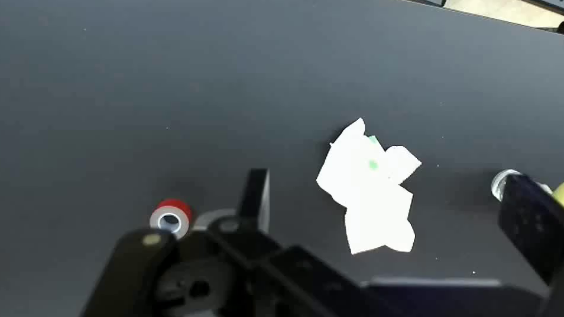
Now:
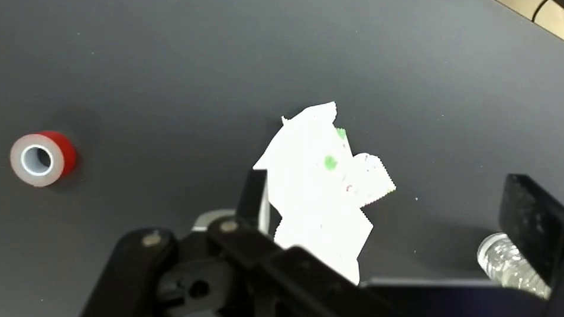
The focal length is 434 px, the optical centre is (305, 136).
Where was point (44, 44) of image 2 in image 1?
[146, 143]
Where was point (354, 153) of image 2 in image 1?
[385, 149]
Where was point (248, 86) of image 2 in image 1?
[297, 126]
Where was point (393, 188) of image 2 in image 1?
[419, 163]
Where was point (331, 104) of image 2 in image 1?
[359, 120]
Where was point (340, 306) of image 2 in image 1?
on the gripper
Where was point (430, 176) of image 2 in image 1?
[444, 147]
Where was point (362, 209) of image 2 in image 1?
[401, 184]
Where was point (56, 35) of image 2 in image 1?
[153, 134]
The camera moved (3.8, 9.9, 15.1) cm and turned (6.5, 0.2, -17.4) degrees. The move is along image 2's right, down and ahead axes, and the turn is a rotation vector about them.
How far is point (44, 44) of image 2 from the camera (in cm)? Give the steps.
In image 1: (146, 143)
Lens distortion: small
Without the rotation = (146, 143) rotated by (-6.5, -0.2, 17.4) degrees = (142, 143)
Disparity in y = 143 - 44 = 99 px
Pixels from centre = 143 - 136 = 7 px
Depth = (focal length × move down - pixels from centre × move ahead) / disparity = (434 × 9.9 - 7 × 15.1) / 99 = (4296.6 - 105.7) / 99 = 4190.9 / 99 = 42.3 cm
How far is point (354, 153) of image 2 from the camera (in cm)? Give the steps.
In image 1: (385, 149)
Lens distortion: small
Without the rotation = (385, 149) rotated by (-6.5, -0.2, 17.4) degrees = (369, 221)
Disparity in y = 221 - 153 = 68 px
Pixels from centre = 221 - 136 = 85 px
Depth = (focal length × move down - pixels from centre × move ahead) / disparity = (434 × 9.9 - 85 × 15.1) / 68 = (4296.6 - 1283.5) / 68 = 3013.1 / 68 = 44.3 cm
